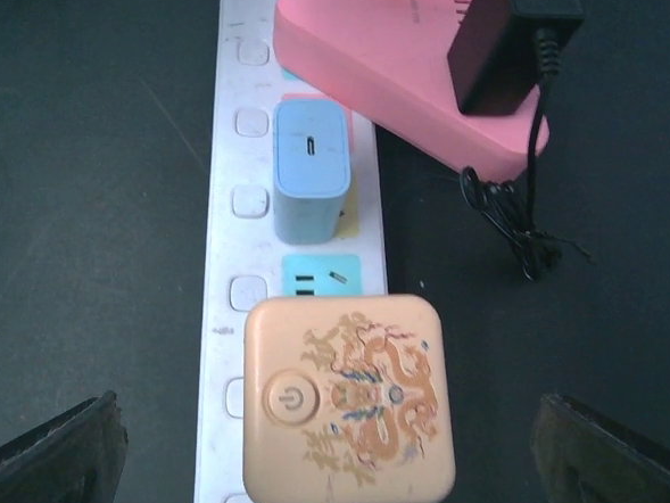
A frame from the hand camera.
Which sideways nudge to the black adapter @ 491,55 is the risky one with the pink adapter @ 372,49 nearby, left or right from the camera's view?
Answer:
Left.
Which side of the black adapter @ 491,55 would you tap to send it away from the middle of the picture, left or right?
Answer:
Left.
